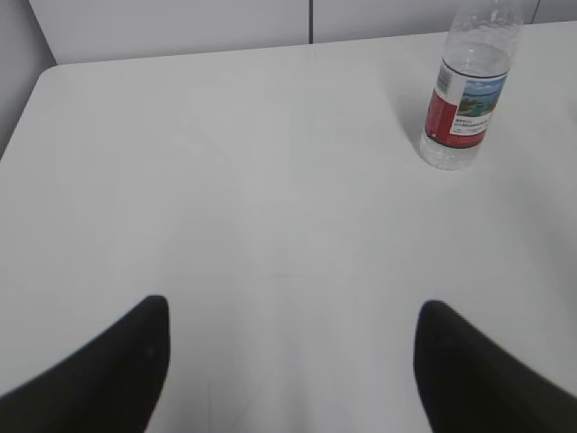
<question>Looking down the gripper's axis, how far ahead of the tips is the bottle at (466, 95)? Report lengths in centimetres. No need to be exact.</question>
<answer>approx. 33 cm</answer>
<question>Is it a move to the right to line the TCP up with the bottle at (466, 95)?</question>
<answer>yep</answer>
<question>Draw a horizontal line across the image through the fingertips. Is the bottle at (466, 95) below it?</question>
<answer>nope</answer>
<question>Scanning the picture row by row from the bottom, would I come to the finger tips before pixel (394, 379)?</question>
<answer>nope</answer>
